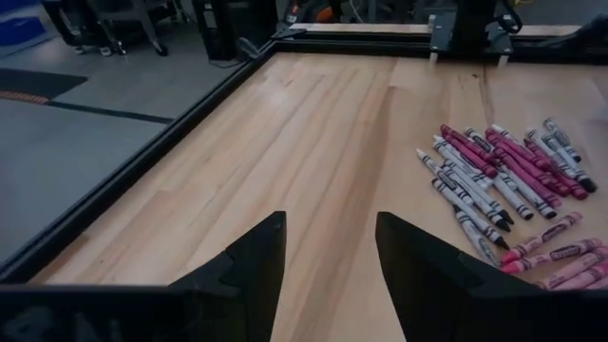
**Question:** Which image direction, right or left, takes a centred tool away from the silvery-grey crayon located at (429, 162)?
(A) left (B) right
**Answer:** (A) left

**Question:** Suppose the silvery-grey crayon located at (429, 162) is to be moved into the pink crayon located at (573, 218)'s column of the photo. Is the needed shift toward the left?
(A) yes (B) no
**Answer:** (B) no

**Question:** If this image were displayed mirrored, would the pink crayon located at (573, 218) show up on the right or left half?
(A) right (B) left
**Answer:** (B) left

